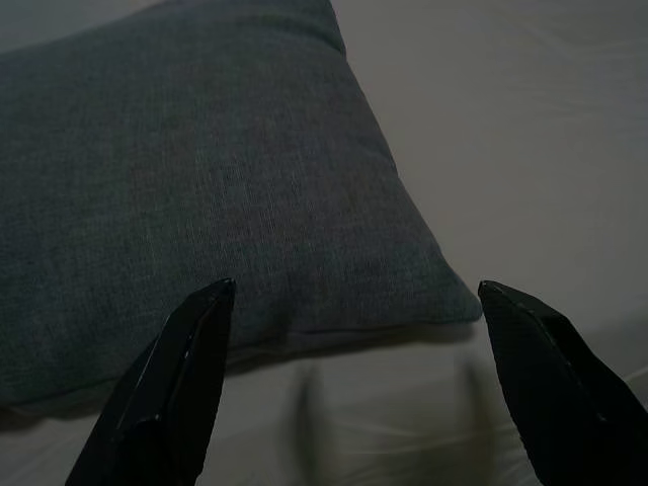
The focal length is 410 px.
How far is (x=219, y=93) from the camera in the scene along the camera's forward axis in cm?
19.8

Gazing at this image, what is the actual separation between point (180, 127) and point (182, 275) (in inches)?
2.82

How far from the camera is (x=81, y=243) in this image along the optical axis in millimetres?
156

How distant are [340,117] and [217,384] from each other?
151mm

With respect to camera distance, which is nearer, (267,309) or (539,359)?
(539,359)

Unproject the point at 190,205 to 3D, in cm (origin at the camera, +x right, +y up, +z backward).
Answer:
(-5.2, 1.3, -16.3)

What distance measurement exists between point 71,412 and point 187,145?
0.140 metres

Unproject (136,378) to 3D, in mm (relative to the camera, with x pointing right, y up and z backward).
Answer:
(-33, -25, -74)

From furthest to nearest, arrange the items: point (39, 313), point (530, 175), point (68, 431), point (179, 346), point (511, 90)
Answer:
point (511, 90) > point (530, 175) > point (68, 431) > point (39, 313) > point (179, 346)

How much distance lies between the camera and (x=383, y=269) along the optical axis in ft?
0.548

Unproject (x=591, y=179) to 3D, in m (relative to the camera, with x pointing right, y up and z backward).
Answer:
(0.159, 0.034, -0.242)

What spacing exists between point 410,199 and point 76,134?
6.11 inches

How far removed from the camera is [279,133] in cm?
18.6

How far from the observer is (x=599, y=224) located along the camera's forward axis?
0.219 meters

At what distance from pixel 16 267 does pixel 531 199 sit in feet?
0.835

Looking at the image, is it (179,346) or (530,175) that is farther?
(530,175)

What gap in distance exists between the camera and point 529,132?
0.286m

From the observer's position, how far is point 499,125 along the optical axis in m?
0.299

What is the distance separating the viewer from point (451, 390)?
0.628ft

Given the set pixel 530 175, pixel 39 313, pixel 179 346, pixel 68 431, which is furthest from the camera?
pixel 530 175

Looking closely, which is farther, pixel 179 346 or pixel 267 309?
pixel 267 309

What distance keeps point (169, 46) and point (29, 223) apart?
0.121 metres

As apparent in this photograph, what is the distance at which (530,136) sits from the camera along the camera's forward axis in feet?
0.926
